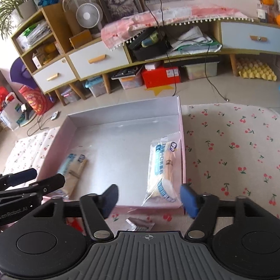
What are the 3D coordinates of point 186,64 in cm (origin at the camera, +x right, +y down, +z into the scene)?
(26.4, -45.1, 84.4)

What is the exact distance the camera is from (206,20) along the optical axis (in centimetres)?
61.2

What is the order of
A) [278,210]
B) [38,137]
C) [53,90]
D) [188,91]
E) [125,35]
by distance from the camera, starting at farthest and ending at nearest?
1. [53,90]
2. [188,91]
3. [125,35]
4. [38,137]
5. [278,210]

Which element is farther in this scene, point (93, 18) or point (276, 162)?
point (93, 18)

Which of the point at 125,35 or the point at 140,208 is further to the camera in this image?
the point at 125,35

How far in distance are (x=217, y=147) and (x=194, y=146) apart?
4.0 centimetres

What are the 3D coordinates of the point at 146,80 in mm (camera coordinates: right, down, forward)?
(41, -377, 974)

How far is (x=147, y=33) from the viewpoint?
72.4 cm

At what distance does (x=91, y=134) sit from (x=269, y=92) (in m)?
0.97

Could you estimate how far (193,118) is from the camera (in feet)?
0.96

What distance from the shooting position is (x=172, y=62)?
850mm

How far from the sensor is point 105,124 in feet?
1.15

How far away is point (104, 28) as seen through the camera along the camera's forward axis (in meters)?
0.79

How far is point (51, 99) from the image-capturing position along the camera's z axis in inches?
48.00

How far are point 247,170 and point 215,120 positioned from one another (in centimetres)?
11.4

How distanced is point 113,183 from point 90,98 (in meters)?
1.06

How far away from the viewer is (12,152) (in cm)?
44.2
